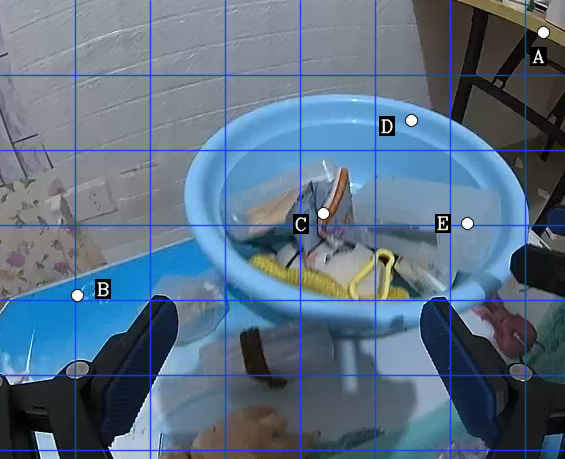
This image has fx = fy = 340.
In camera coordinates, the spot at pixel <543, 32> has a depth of 0.370 m.
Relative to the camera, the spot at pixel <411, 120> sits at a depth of 0.307 m.
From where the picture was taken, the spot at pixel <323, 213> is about 0.191 m away.
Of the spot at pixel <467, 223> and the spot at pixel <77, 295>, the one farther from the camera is the spot at pixel <77, 295>.
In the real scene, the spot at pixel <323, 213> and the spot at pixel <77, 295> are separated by 0.251 m, point to point.
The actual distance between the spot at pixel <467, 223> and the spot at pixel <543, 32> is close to 0.492 m.
